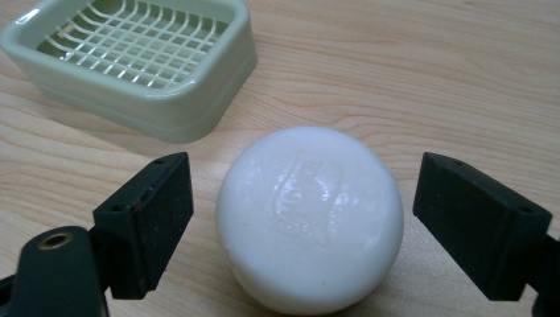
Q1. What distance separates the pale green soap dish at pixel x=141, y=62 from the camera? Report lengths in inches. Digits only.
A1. 6.4

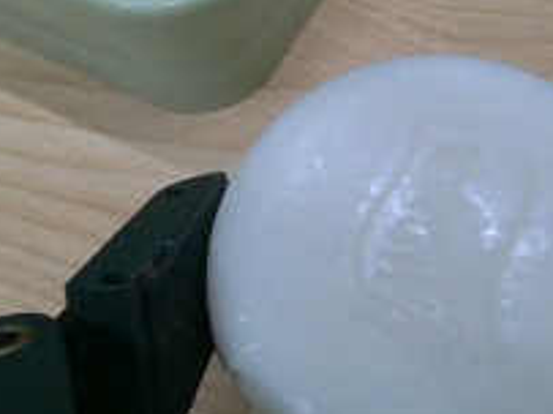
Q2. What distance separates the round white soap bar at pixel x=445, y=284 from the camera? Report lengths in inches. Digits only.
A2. 2.7

